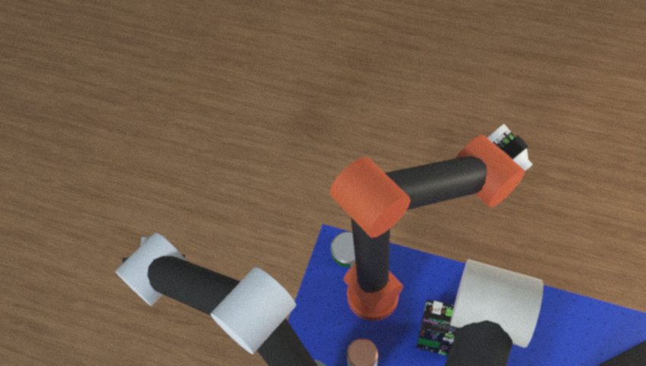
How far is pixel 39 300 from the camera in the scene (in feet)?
7.998

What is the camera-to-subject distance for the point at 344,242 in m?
1.624

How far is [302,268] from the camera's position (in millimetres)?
2445

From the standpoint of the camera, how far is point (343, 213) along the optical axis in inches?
100.30

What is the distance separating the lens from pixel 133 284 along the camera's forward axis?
46.75 inches

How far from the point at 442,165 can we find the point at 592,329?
0.655 m

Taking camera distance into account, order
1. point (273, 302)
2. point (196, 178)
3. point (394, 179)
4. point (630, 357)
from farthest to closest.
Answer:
point (196, 178) → point (630, 357) → point (394, 179) → point (273, 302)

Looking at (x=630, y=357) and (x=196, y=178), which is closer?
(x=630, y=357)

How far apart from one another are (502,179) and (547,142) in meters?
1.591

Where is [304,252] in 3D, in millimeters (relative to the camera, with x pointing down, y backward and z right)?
(260, -2478, -70)

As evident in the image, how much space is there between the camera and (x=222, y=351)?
7.571ft

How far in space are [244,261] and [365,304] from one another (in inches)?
39.70

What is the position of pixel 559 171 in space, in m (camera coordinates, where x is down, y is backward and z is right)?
(-0.047, -2.591, 0.933)

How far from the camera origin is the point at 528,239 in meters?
2.457

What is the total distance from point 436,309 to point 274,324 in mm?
485

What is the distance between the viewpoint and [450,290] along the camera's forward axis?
1585 mm

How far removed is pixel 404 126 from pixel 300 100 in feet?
1.511

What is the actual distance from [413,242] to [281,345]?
1.440 metres

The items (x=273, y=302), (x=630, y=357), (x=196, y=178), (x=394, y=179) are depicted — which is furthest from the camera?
(x=196, y=178)

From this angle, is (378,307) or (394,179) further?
(378,307)

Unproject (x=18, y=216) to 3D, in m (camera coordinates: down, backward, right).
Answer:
(0.132, -2.617, -1.212)

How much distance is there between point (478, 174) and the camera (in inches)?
46.73
